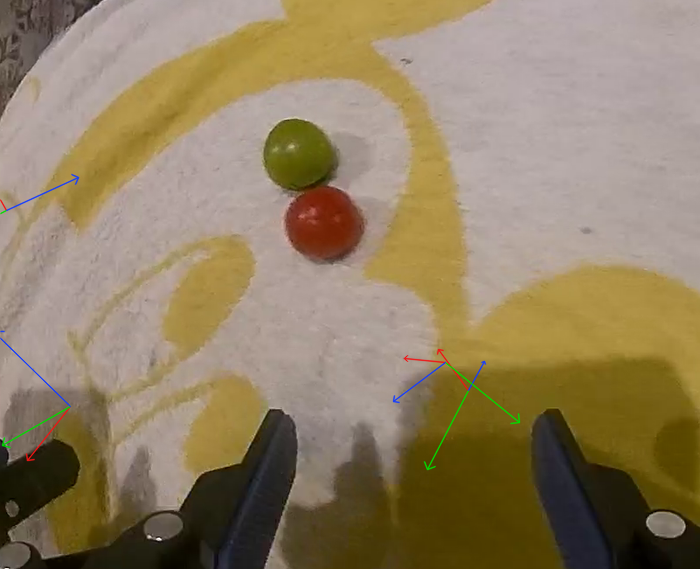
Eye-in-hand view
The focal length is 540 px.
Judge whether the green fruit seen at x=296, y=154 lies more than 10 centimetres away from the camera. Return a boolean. true
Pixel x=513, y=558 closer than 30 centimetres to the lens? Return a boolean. true
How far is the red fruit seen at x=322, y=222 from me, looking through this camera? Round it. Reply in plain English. The distance between the lens and the red fruit seen at x=322, y=222 is 20 centimetres.
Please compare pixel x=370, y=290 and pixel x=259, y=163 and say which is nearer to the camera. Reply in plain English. Of pixel x=370, y=290 and pixel x=259, y=163, the one in front from the camera's view is pixel x=370, y=290.
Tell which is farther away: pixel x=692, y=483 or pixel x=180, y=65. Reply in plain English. Depth comparison of pixel x=692, y=483 and pixel x=180, y=65: the farther is pixel x=180, y=65.
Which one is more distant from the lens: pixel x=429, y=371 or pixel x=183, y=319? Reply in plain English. Comparing pixel x=183, y=319 and pixel x=429, y=371, the more distant object is pixel x=183, y=319.
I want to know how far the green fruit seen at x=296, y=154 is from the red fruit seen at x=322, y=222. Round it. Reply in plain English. The actual distance between the green fruit seen at x=296, y=154 and the red fruit seen at x=322, y=222 is close to 4 centimetres.
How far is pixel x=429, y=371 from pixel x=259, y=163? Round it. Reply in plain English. The actual distance between pixel x=429, y=371 and pixel x=259, y=163 is close to 13 centimetres.
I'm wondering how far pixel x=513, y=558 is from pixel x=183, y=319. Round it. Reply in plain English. The real-world distance between pixel x=183, y=319 and pixel x=513, y=558 is approximately 17 centimetres.
